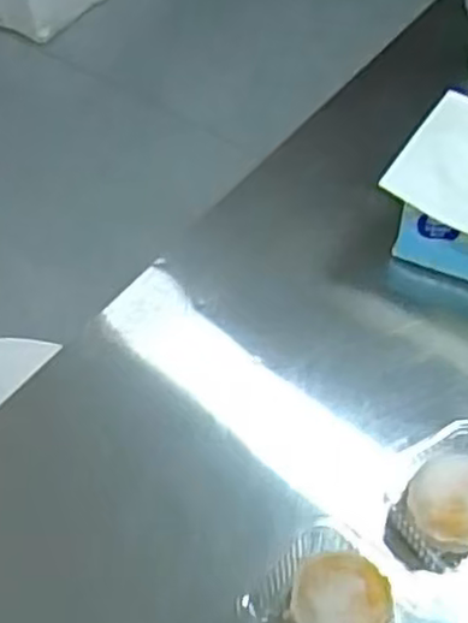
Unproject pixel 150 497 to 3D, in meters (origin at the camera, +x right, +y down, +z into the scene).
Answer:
(-0.153, 0.344, 1.511)

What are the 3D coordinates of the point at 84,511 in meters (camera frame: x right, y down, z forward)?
(-0.279, 0.375, 1.522)

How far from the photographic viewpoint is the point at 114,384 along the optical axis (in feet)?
5.154

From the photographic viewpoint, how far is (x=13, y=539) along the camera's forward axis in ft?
4.997

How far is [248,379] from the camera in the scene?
1762 mm

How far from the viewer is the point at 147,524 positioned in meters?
1.490

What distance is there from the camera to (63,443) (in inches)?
61.31

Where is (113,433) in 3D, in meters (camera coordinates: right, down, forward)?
(-0.224, 0.229, 1.537)

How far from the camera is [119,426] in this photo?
154.9 cm

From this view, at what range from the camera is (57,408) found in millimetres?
1564

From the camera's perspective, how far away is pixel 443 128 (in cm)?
47.5

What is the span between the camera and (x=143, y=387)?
1.594 meters
